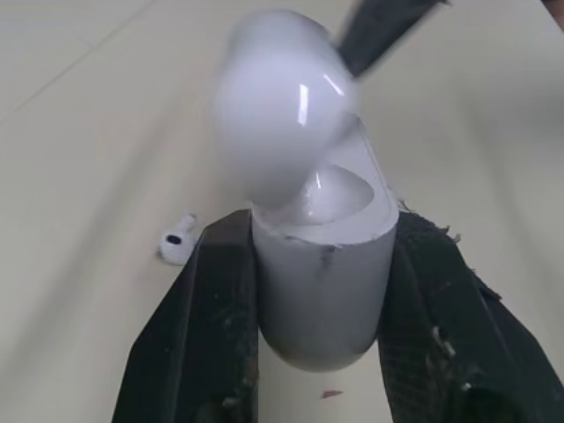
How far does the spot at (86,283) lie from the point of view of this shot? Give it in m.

0.21 metres

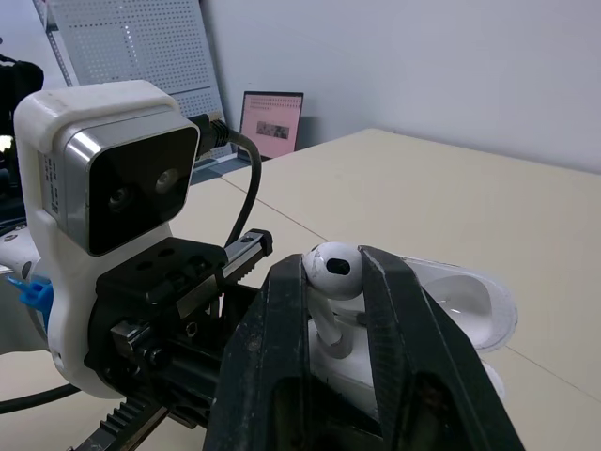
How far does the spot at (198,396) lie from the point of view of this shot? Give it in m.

0.10 metres

